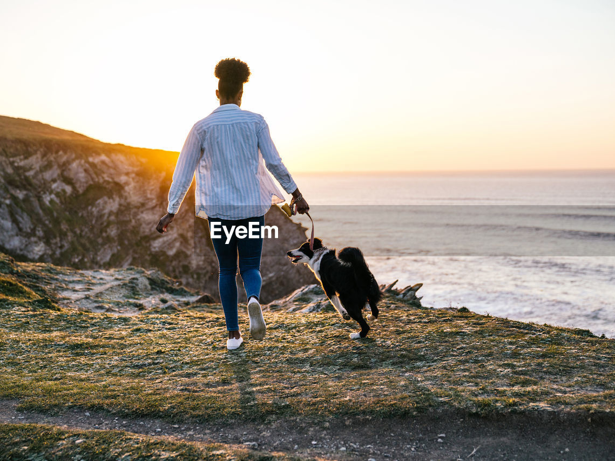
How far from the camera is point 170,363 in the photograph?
4.89m

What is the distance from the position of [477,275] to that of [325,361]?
22570mm

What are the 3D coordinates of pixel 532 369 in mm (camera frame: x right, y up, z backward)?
(1993, -1235, -3959)

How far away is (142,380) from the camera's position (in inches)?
170

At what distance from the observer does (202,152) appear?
472cm

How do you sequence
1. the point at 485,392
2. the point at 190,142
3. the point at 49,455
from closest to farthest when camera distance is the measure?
the point at 49,455, the point at 485,392, the point at 190,142

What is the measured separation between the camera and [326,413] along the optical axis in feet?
11.0

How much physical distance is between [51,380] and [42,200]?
29996mm

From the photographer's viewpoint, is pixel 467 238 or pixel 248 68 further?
pixel 467 238

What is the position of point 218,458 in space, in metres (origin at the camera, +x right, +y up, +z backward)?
(-0.55, -1.43, -2.74)

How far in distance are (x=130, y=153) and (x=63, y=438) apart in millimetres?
34588

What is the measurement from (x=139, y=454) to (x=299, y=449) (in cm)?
104

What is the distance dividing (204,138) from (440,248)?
35.0m

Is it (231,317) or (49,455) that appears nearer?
(49,455)

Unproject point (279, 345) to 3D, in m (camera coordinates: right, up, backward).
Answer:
(-0.34, -1.38, -5.29)

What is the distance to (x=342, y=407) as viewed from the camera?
3406mm

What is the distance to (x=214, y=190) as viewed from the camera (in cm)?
458

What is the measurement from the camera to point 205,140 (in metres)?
4.61

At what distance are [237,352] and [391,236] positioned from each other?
40051 mm

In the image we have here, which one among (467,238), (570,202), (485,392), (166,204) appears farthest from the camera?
(570,202)

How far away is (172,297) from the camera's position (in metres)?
10.7

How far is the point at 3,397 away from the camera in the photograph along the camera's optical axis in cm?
380

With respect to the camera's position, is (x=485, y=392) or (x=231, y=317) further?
(x=231, y=317)
